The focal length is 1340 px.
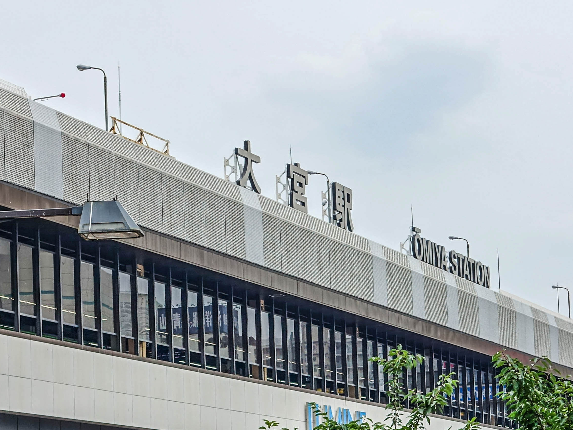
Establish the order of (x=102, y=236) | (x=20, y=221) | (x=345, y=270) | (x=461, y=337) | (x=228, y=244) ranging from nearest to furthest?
(x=102, y=236) → (x=20, y=221) → (x=228, y=244) → (x=345, y=270) → (x=461, y=337)

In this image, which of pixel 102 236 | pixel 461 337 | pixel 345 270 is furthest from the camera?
pixel 461 337

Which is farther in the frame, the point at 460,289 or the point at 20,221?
the point at 460,289

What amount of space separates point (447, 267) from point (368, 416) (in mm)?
11361

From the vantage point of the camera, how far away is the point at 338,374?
1906 inches

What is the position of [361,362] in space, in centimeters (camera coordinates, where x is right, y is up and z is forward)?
(284, -554, 5045)

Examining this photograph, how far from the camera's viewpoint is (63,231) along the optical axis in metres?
33.9

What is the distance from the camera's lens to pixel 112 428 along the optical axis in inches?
1384

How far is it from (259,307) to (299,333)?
2912 mm

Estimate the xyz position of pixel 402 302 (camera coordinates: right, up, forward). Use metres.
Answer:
(4.42, -3.35, 51.11)

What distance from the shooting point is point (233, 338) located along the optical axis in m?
41.6

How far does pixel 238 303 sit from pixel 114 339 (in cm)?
705

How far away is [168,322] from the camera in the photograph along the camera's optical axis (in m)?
38.3

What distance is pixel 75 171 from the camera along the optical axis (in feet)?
109

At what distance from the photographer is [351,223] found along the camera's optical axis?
49.7 metres

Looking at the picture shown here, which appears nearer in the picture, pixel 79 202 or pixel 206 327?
pixel 79 202

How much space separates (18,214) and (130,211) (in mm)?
18546

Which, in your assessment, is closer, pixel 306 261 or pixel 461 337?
pixel 306 261

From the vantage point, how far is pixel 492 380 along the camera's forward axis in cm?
6365

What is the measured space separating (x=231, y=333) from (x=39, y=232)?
1001cm

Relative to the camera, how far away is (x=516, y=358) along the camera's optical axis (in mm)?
18309

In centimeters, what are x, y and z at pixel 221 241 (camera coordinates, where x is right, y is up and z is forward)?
(-190, -79, 3954)

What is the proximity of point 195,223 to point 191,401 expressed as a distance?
5026 mm
